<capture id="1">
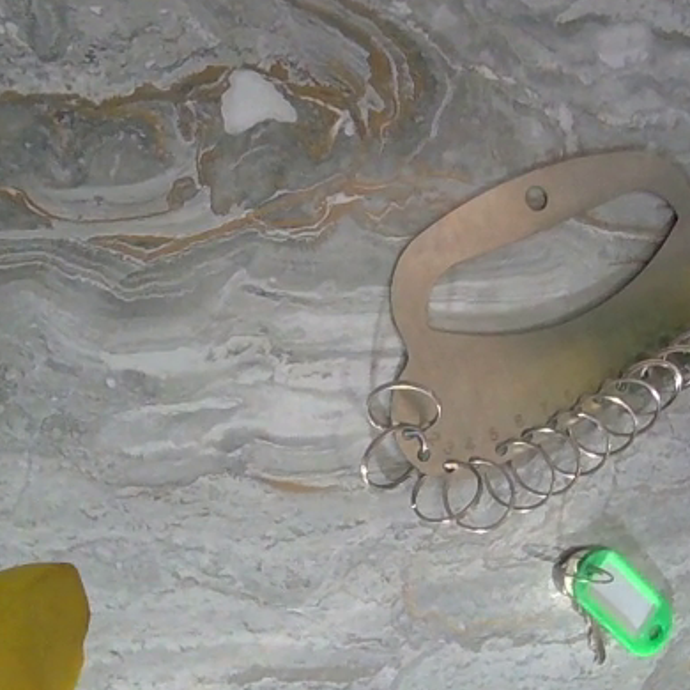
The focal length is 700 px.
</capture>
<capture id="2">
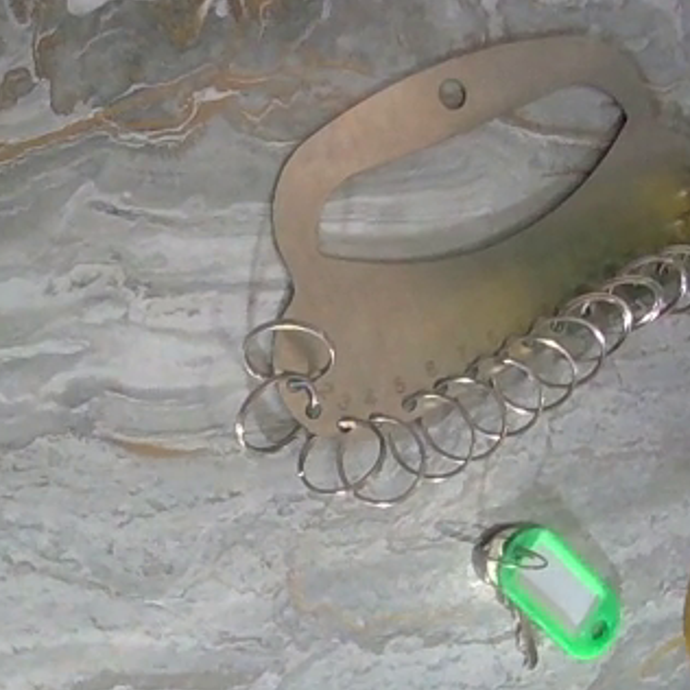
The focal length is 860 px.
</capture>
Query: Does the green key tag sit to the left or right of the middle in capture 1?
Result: right
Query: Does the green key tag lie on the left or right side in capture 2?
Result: right
